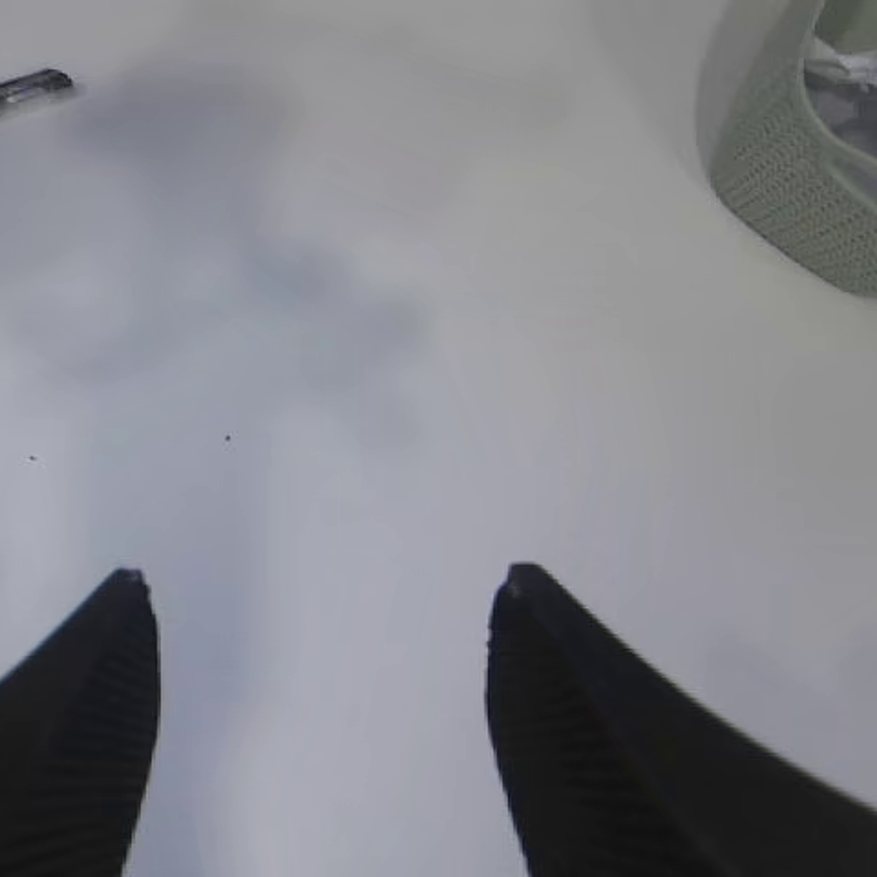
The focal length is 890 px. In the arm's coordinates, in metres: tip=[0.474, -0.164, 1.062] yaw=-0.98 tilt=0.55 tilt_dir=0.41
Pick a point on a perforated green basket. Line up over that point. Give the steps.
Perforated green basket: at (782, 169)
Spot straight below the gripper: (243, 530)
Offset right in the picture ≈ 0.237 m
Offset up in the picture ≈ 0.156 m
Picture right, in the arm's axes = (cos(yaw), sin(yaw)) = (cos(-0.98), sin(-0.98)) = (0.557, -0.830)
Picture up, in the arm's axes = (-sin(yaw), cos(yaw)) = (0.830, 0.557)
Move = offset right × picture right + offset up × picture up = 0.237 × (0.557, -0.830) + 0.156 × (0.830, 0.557) = (0.261, -0.110) m
Goal = tip + move = (0.474, -0.164) + (0.261, -0.110) = (0.735, -0.274) m
Length of the move = √(0.261² + (-0.110)²) = 0.283 m
Already lined up (within 0.02 m)? 0.283 ≥ 0.02, so no
